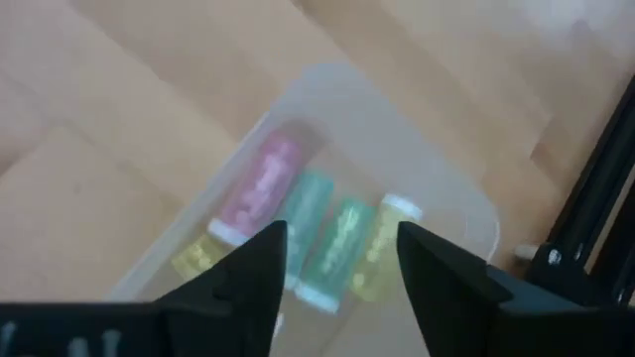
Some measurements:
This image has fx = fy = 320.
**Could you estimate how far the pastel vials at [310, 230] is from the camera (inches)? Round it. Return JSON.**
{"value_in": 8}

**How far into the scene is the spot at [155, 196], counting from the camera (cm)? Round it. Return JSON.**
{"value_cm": 18}

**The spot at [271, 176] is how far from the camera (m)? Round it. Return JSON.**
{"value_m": 0.20}

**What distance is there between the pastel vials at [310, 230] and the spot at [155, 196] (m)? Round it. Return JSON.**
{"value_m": 0.09}

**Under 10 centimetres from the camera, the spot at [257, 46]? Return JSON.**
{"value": false}

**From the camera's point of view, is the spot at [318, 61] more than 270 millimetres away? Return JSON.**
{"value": false}

